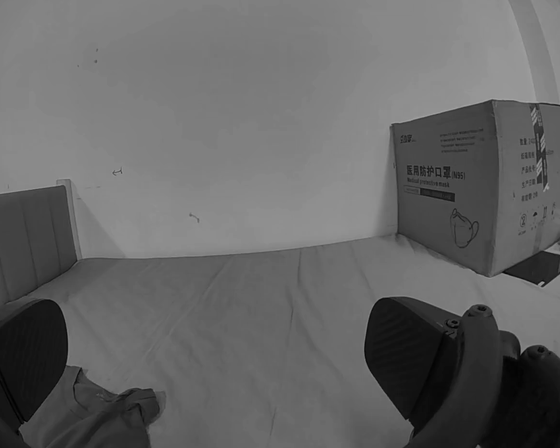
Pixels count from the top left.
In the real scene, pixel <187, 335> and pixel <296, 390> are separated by 0.285 m, point to point.
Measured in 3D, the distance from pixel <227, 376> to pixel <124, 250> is 0.897 m.
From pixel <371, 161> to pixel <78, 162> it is 1.338 m.
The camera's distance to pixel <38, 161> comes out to 0.936 m.
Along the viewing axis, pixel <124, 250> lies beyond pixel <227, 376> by 0.643 m.
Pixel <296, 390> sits 0.424 m from the camera.
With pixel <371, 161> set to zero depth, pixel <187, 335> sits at -0.601 m.
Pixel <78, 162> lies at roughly 0.977 m from the camera.
